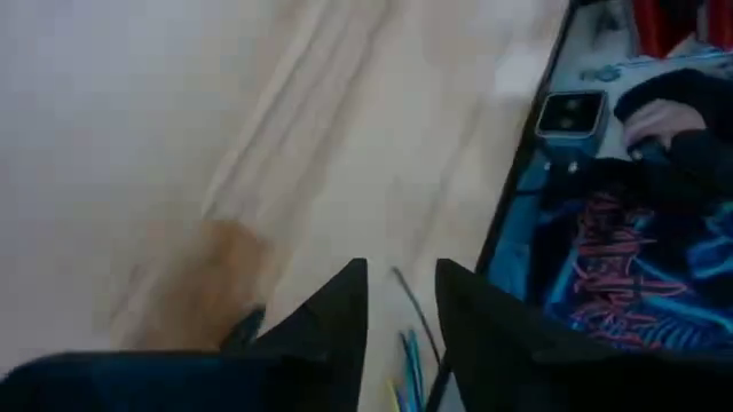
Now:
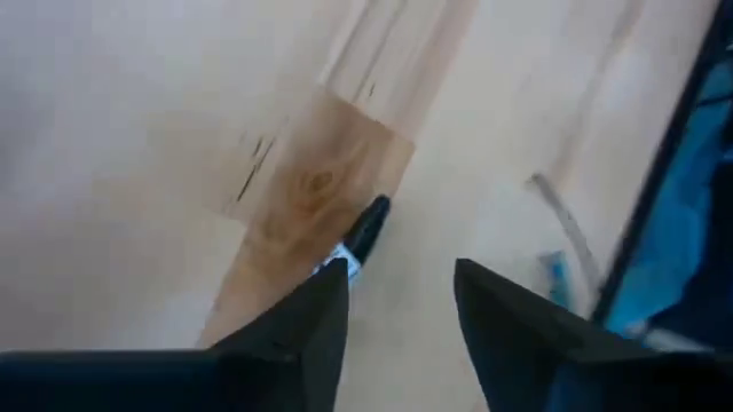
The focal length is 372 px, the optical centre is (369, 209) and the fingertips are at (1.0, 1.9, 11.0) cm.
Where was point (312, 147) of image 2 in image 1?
[190, 264]
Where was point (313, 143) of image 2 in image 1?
[192, 261]
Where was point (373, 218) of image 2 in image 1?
[248, 326]
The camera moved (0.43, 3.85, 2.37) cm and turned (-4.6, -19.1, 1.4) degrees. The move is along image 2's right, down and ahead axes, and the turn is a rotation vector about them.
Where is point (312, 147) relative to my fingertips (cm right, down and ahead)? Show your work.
Match in image 1: (190, 264)
Lens distortion: small
Corrected for the turn = (190, 264) rotated by (4.6, 19.1, -1.4) degrees = (328, 232)
Disparity in y = 232 - 147 = 85 px
Pixels from centre = 232 - 209 = 23 px
Depth = (focal length * move down - pixels from centre * move ahead) / disparity = (372 * 3.85 - 23 * 2.37) / 85 = (1432.2 - 54.51) / 85 = 1377.69 / 85 = 16.2 cm
Right of the camera = (x - centre x) * depth / focal length = (312 - 369) * 16.2 / 372 = -2.5 cm
Down from the camera = (y - centre y) * depth / focal length = (147 - 209) * 16.2 / 372 = -2.7 cm
Offset = (right, down, depth) - fingertips = (-2.5, -2.7, 16.2) - (1.0, 1.9, 11.0) = (-3.5, -4.6, 5.2) cm
Between the fingers? no
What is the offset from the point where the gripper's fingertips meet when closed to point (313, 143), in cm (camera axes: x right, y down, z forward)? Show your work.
Match in image 1: (192, 261)
Lens distortion: small
Corrected for the turn = (192, 261) rotated by (4.6, 19.1, -1.4) degrees = (329, 230)
Disparity in y = 230 - 143 = 87 px
Pixels from centre = 230 - 209 = 21 px
Depth = (focal length * move down - pixels from centre * move ahead) / disparity = (372 * 3.85 - 21 * 2.37) / 87 = (1432.2 - 49.77) / 87 = 1382.43 / 87 = 15.9 cm
Right of the camera = (x - centre x) * depth / focal length = (313 - 369) * 15.9 / 372 = -2.4 cm
Down from the camera = (y - centre y) * depth / focal length = (143 - 209) * 15.9 / 372 = -2.8 cm
Offset = (right, down, depth) - fingertips = (-2.4, -2.8, 15.9) - (1.0, 1.9, 11.0) = (-3.4, -4.7, 4.9) cm
Between the fingers? no
